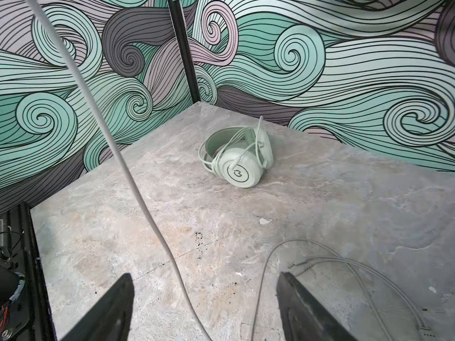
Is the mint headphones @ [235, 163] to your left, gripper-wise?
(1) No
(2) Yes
(1)
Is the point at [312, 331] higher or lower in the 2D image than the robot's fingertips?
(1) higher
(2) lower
(2)
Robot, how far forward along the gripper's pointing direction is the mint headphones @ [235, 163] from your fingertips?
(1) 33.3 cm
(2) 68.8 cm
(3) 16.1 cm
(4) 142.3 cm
(1)
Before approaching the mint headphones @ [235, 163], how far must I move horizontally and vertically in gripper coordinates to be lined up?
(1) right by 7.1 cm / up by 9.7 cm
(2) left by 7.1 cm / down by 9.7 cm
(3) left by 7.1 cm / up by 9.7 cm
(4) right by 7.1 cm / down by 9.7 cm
(4)
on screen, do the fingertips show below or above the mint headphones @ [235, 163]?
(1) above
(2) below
(2)
